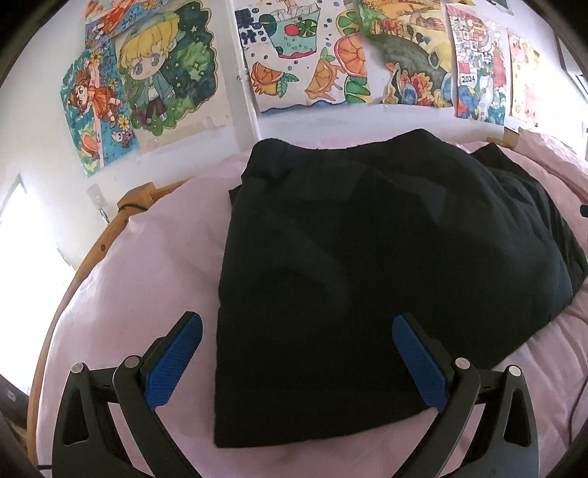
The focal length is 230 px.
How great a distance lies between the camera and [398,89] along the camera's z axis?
1.302 ft

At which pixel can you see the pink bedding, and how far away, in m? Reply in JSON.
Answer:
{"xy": [146, 276], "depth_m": 0.190}

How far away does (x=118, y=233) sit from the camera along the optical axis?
37.7cm

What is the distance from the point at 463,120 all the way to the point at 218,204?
2.229 feet

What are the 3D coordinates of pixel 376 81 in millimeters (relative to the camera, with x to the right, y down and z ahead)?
(188, -381, 384)

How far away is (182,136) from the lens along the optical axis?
0.428m

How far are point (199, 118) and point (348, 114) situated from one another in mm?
338

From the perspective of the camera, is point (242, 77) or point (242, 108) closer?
point (242, 77)

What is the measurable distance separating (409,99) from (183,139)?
0.550m

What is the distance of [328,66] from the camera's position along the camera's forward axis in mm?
357

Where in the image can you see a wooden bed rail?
[88,257]

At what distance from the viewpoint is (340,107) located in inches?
16.82

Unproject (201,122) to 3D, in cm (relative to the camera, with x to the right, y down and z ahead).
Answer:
(-20.6, -27.9, 41.5)

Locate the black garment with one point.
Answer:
[368, 265]

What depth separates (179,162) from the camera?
46.8 centimetres

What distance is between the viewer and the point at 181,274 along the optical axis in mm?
199

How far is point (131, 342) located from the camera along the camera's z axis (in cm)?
12.8

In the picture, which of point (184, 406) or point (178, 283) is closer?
point (184, 406)

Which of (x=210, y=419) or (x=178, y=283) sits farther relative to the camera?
(x=178, y=283)

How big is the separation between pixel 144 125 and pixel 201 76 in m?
0.179
